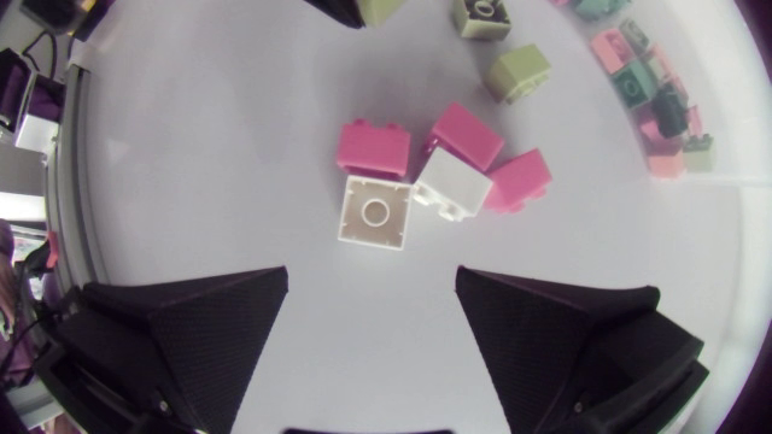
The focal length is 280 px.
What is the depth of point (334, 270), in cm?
15.1
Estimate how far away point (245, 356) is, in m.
0.072
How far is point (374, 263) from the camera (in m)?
0.151
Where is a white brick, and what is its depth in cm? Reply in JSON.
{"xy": [375, 213], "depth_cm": 13.2}
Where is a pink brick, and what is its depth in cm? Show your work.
Pixel: (372, 145)
Endpoints: (338, 144), (408, 154)
Size in pixels = sqrt((408 - 338)^2 + (154 - 144)^2) = 71 px
Real size: about 3.2 cm
Depth = focal length * real size / size in pixels = 280 * 3.2 / 71 = 12.6 cm
